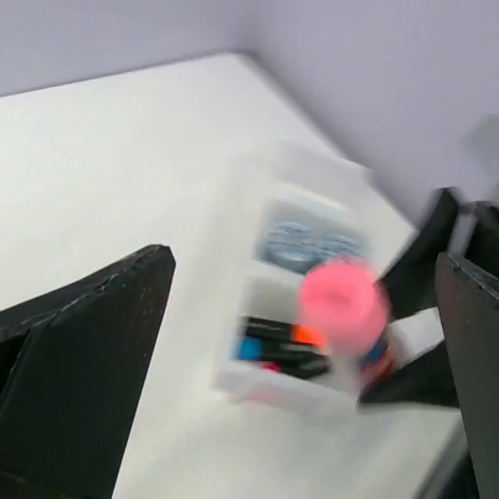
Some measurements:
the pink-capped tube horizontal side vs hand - right
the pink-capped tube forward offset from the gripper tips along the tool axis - 3.9 centimetres
